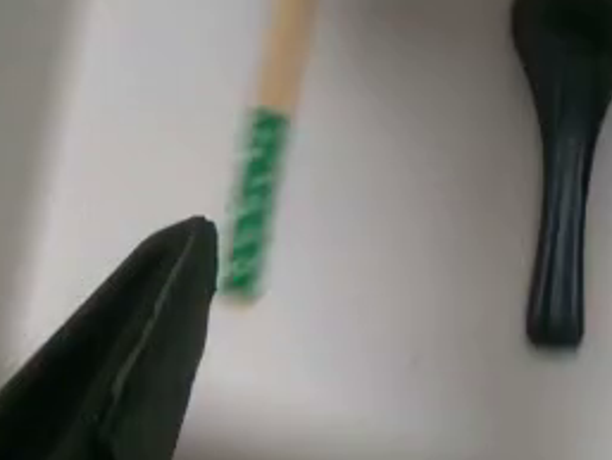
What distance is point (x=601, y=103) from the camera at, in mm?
Looks like 272 mm.
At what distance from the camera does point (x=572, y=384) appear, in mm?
Around 282 mm.
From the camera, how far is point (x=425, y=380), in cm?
Estimated at 29.6 cm.
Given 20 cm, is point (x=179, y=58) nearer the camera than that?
nope
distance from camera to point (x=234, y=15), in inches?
Around 12.3 in.
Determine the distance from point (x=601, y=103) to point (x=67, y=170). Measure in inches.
Around 8.1 in.
